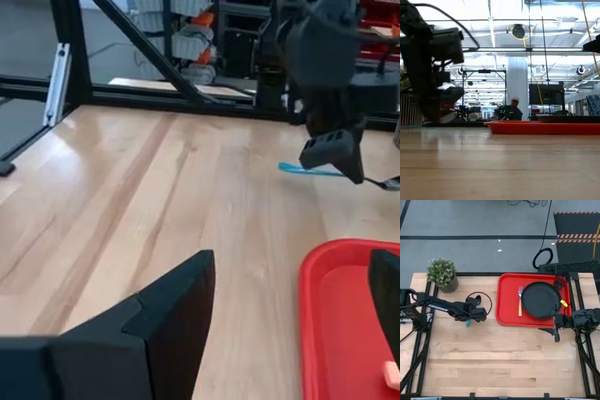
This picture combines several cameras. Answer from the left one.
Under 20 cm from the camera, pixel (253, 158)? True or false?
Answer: False
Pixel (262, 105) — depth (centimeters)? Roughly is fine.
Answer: 64
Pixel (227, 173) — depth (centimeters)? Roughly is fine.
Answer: 48
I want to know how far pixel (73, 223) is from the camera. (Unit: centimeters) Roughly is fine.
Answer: 39
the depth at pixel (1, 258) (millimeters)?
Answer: 353
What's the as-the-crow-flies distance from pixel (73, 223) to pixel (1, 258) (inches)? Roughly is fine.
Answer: 3
